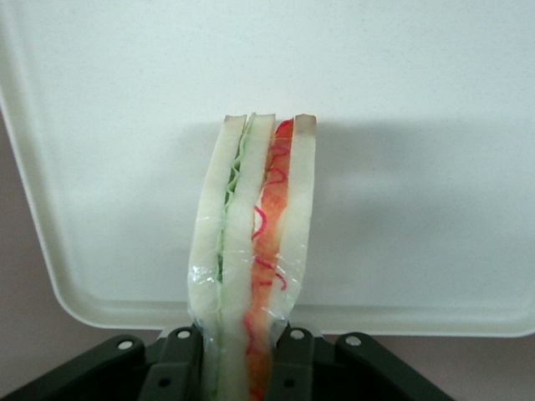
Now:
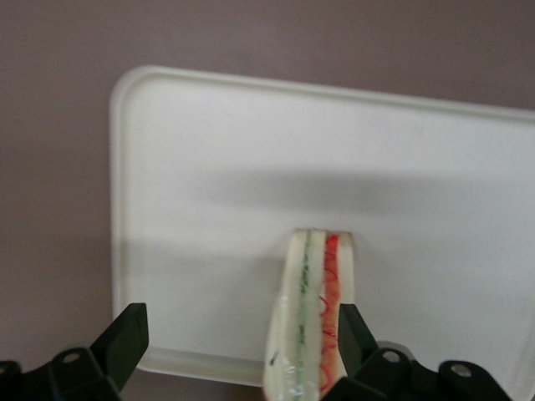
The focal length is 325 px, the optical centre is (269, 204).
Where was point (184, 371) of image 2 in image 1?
[150, 323]
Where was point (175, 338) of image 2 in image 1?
[133, 287]
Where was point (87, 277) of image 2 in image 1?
[10, 227]
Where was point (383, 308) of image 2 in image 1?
[376, 219]
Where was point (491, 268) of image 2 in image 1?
[511, 149]
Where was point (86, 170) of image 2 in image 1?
out of view
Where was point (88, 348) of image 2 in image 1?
on the gripper
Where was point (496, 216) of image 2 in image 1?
[518, 74]
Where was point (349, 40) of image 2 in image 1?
out of view
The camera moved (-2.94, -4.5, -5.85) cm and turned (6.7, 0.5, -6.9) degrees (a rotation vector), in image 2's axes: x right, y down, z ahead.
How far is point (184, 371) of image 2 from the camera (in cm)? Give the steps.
In image 1: (150, 323)
Lens distortion: small
Without the rotation = (150, 323) rotated by (-6.7, -0.5, 6.9) degrees = (124, 352)
Disparity in x = 124 - 184 = -60 px
Pixels from centre = 124 - 269 = -145 px
Depth = (focal length * move right - pixels from centre * move ahead) / disparity = (325 * (-2.94) - (-145) * (-5.85)) / (-60) = (-955.5 - 848.25) / (-60) = -1803.75 / (-60) = 30.1 cm
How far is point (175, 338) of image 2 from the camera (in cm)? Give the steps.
In image 1: (133, 287)
Lens distortion: small
Without the rotation = (133, 287) rotated by (-6.7, -0.5, 6.9) degrees = (113, 311)
Disparity in x = 113 - 175 = -62 px
Pixels from centre = 113 - 269 = -156 px
Depth = (focal length * move right - pixels from centre * move ahead) / disparity = (325 * (-2.94) - (-156) * (-5.85)) / (-62) = (-955.5 - 912.6) / (-62) = -1868.1 / (-62) = 30.1 cm
